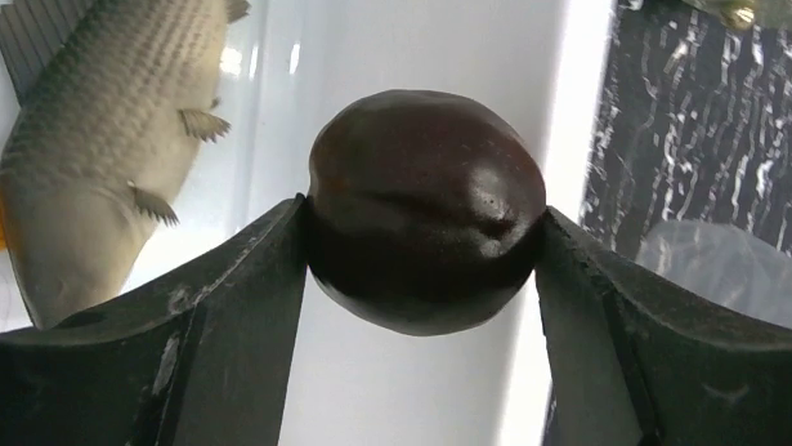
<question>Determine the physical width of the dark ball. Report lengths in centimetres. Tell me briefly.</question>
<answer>Best guess: 5.2 centimetres.</answer>
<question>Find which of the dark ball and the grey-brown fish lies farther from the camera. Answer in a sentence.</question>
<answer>The grey-brown fish is deeper.</answer>
